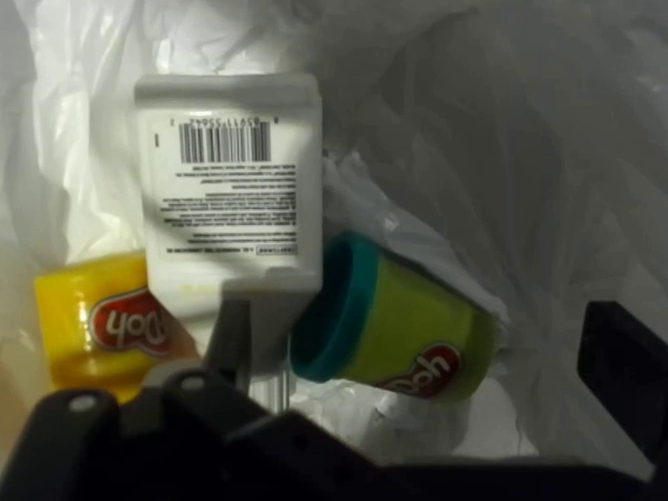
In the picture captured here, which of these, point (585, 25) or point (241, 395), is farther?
point (585, 25)

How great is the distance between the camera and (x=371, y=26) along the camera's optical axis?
0.195 metres

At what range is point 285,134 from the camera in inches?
7.02

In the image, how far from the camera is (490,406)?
0.774 ft

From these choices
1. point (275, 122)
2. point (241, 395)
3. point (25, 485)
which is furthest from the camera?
point (275, 122)

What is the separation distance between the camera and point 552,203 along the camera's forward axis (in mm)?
221

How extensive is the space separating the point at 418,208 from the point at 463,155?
2.5cm

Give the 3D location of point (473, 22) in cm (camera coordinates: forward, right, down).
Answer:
(19.7, 4.4, -7.3)

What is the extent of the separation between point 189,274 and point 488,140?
11.0 centimetres

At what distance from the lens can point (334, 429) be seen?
0.771 feet

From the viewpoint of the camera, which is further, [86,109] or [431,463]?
[86,109]

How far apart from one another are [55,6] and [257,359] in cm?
13.4

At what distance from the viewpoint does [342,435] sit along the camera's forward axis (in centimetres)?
23.6

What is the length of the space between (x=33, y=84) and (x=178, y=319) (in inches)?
3.73

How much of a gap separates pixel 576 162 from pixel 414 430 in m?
0.114

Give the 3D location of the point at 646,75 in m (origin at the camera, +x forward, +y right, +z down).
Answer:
(0.201, 0.099, -0.056)

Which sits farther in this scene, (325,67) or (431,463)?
(325,67)

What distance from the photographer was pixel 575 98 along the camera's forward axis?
20.9 cm

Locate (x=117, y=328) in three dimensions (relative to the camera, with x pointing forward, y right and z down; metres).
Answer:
(0.190, -0.068, 0.024)

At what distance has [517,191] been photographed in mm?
218

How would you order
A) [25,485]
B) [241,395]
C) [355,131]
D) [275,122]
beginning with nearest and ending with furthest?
[25,485] → [241,395] → [275,122] → [355,131]

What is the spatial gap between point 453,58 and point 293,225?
77 mm

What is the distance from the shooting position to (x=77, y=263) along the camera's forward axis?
211 millimetres
